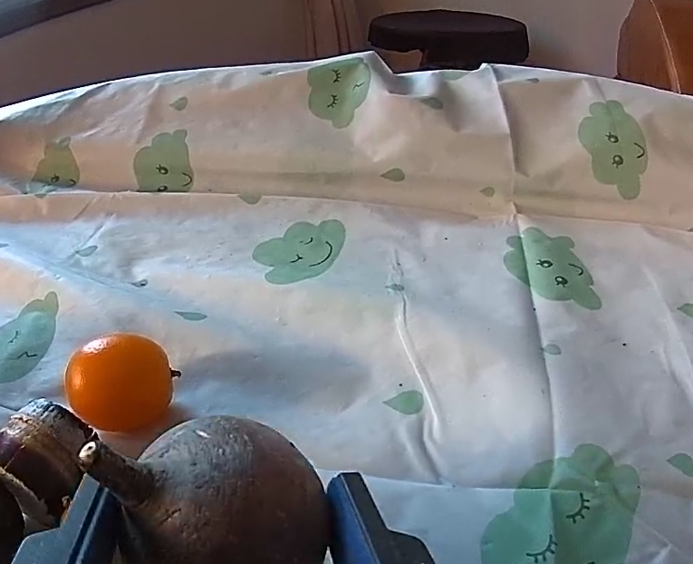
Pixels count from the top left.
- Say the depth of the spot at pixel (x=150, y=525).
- ~92 mm
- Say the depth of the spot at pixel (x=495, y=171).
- ~309 mm
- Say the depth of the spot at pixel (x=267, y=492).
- ~97 mm
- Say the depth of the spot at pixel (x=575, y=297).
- ~237 mm
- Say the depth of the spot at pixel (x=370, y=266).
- ~264 mm
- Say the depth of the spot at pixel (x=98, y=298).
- ~245 mm
